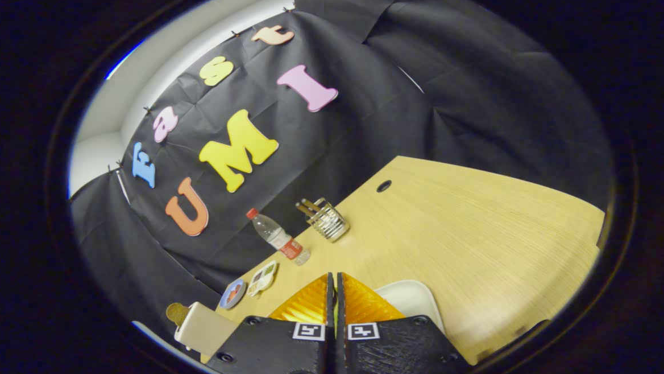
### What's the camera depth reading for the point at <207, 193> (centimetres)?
79.0

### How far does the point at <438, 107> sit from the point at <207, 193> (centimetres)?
124.0

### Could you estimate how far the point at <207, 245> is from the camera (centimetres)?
80.7

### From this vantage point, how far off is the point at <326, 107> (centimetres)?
76.3

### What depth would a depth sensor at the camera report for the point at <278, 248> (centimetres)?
46.5

